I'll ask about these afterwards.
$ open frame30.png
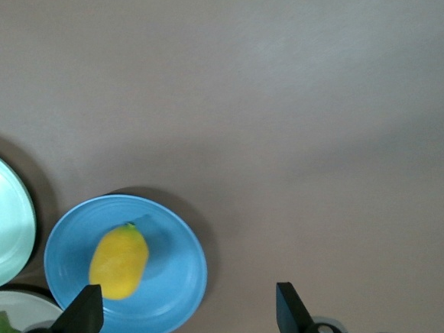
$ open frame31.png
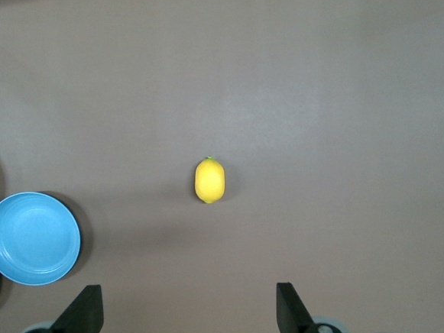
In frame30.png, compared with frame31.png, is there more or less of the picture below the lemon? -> Less
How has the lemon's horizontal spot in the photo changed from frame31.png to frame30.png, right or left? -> Left
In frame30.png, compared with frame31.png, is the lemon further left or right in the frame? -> Left
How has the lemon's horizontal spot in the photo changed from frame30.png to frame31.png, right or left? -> Right
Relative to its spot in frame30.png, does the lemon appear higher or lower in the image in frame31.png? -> Higher
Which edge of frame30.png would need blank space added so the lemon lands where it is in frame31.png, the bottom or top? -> Bottom
